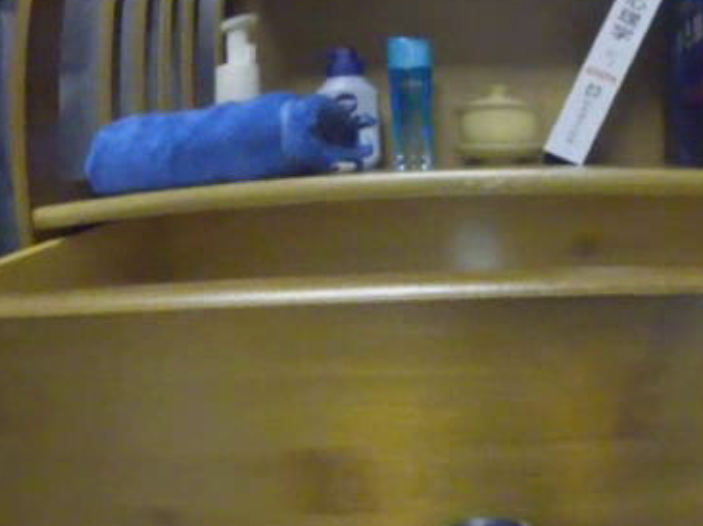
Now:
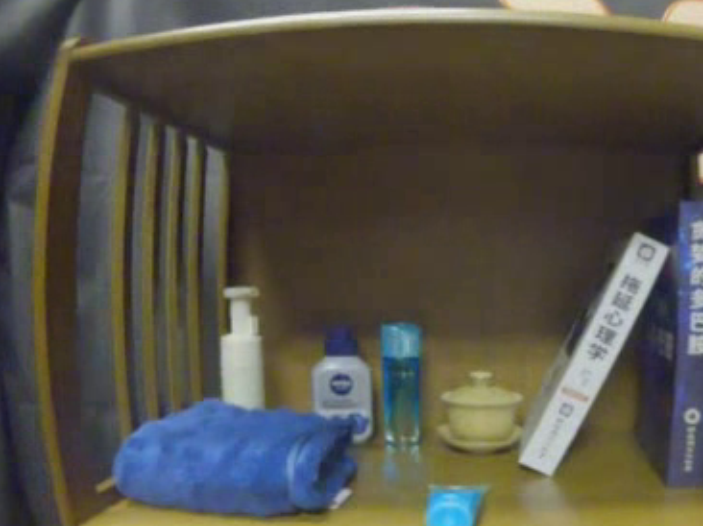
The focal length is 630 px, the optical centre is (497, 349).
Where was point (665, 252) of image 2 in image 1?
out of view
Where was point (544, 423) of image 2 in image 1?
[569, 110]
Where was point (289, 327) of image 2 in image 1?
[288, 70]
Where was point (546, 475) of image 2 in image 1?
[575, 170]
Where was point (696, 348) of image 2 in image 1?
out of view
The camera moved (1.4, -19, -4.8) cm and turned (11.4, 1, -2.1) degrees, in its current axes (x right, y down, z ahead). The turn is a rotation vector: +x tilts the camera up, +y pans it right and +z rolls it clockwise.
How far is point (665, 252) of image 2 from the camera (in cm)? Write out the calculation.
In image 1: out of view, so can't triangulate
Estimated depth ≈ 51.8 cm
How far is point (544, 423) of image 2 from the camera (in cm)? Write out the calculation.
In image 1: (569, 110)
Lens distortion: too large to triangulate
Estimated depth ≈ 54.0 cm
